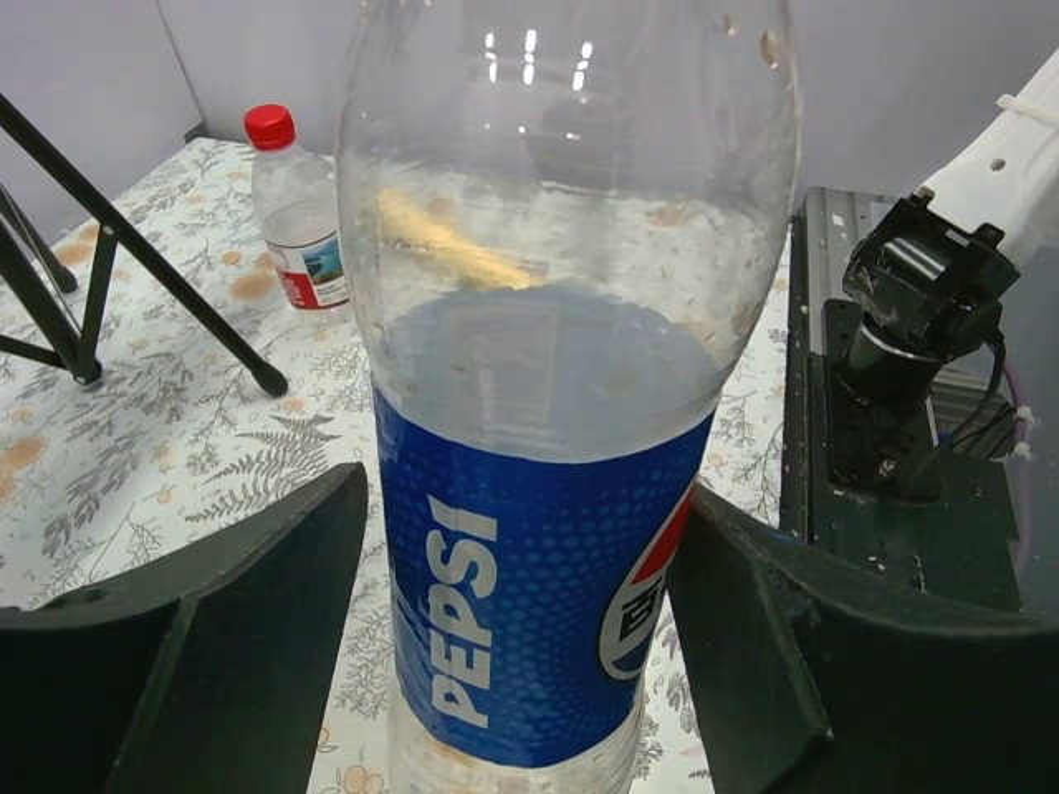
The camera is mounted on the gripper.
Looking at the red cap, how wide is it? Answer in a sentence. I'd say 0.031 meters.
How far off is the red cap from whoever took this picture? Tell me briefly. 0.430 meters or so.
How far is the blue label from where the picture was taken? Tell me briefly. Close to 0.097 meters.
